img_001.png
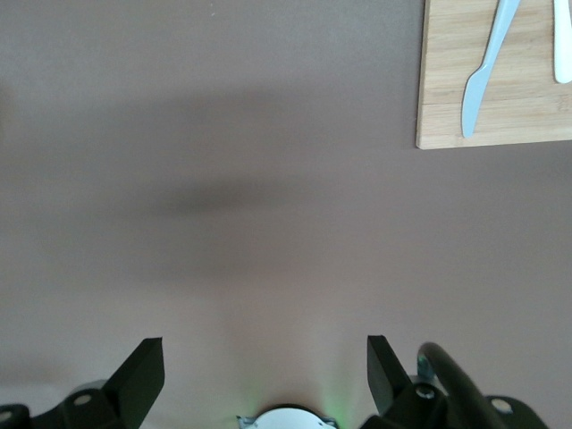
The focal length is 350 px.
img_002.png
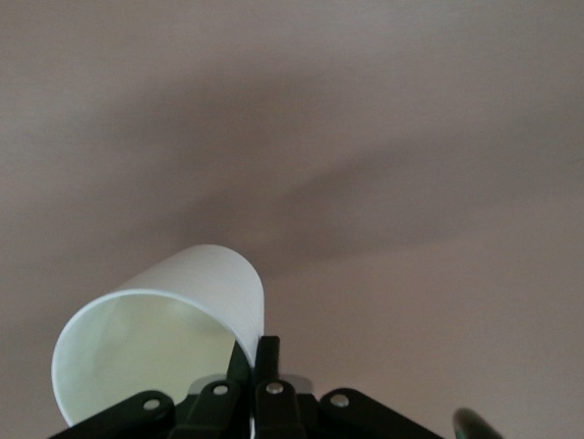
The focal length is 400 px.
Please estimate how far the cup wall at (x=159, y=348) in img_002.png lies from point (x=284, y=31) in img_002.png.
0.184 m

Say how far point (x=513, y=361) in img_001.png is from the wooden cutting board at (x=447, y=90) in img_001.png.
0.482 m

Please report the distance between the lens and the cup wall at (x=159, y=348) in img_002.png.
0.194 m

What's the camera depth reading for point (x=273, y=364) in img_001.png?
0.605 m

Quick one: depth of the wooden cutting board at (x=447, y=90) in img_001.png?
0.402 m

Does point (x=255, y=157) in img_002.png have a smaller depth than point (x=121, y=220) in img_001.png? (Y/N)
Y

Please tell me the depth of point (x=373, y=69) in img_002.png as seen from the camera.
0.229 m

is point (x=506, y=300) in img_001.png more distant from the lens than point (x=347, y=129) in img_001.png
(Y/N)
Y

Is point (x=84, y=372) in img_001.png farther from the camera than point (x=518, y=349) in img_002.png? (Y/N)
Y

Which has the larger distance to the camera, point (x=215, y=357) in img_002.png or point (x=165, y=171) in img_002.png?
point (x=165, y=171) in img_002.png

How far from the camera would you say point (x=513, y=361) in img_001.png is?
0.588 m

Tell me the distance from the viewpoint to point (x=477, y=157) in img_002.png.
0.248 m

